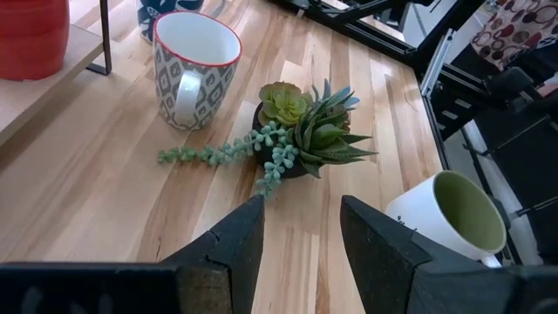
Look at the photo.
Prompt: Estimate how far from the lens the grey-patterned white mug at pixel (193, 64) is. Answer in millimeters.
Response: About 247 millimeters

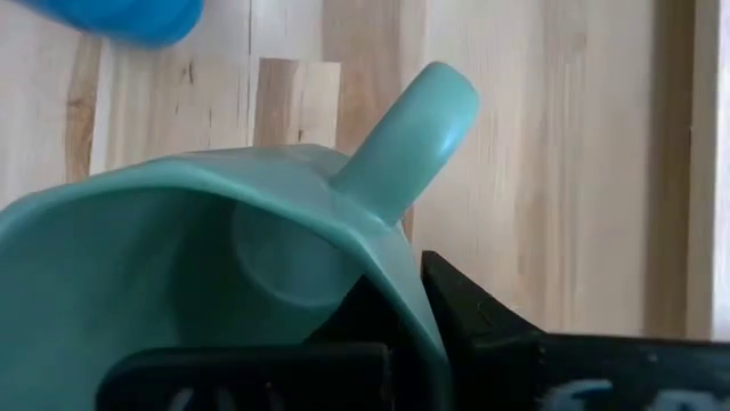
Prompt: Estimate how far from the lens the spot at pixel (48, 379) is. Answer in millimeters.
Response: About 75 millimeters

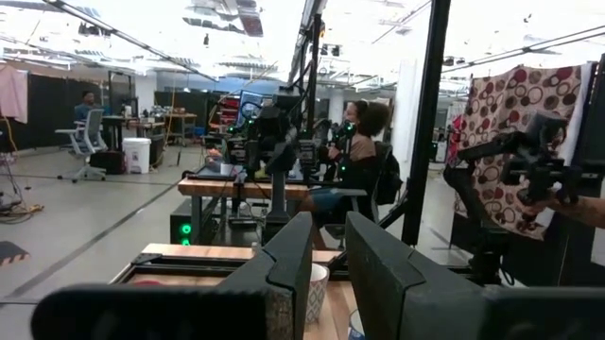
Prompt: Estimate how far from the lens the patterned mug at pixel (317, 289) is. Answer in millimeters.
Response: About 635 millimeters

